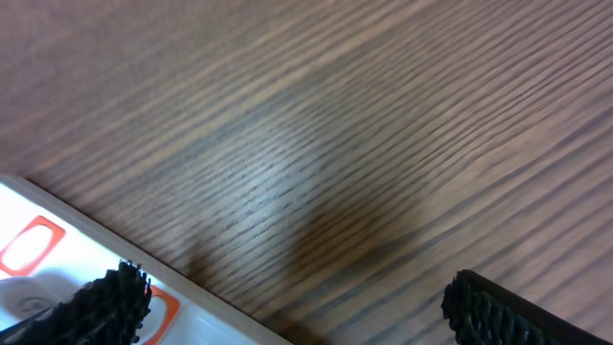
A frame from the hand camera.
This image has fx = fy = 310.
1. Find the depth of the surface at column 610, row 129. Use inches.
Approx. 5.6 inches.
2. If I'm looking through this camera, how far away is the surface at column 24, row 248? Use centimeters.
Approx. 11.6 centimeters.
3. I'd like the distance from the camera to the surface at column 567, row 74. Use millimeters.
Approx. 147 millimeters.
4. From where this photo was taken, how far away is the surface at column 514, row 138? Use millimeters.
Approx. 143 millimeters.
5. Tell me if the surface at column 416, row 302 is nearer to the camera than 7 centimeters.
No.
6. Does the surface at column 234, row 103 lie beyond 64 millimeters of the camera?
Yes.
